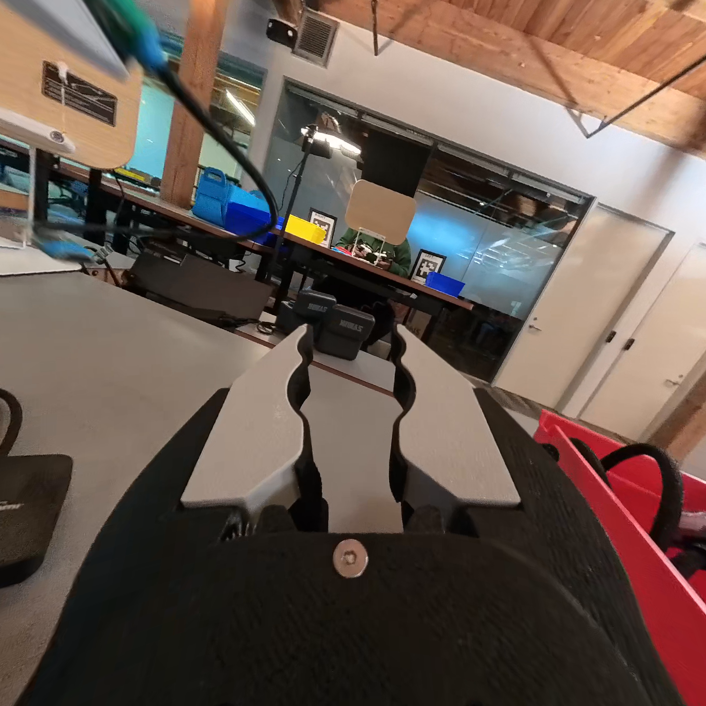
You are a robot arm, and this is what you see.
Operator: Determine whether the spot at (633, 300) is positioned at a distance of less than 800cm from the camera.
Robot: Yes
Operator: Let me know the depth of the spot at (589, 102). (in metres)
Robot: About 2.985m
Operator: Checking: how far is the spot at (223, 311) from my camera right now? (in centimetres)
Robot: About 52.6cm
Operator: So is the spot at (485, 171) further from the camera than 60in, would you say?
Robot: Yes
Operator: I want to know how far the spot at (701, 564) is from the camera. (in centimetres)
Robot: About 13.8cm
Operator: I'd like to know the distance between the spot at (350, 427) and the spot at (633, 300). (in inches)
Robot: About 181.7in
